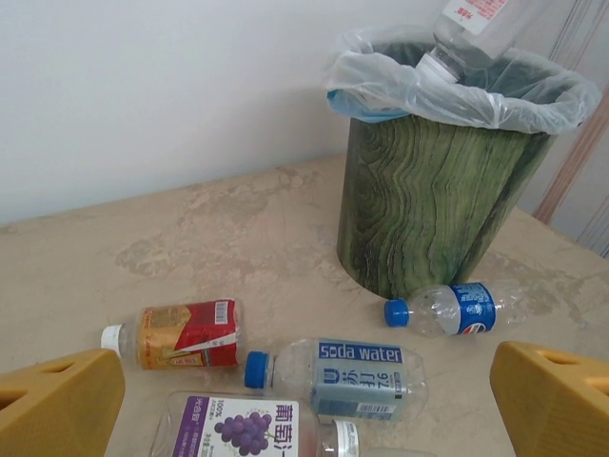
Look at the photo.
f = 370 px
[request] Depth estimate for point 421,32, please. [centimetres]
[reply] I'd estimate 46.6 cm.
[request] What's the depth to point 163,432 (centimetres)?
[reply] 28.0 cm or so.
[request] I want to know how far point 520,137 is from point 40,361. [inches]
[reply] approx 19.4 in
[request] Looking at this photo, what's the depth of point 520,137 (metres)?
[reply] It's about 0.314 m away.
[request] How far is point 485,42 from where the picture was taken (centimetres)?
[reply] Point 485,42 sits about 29.8 cm away.
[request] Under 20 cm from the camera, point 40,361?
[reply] Nope.
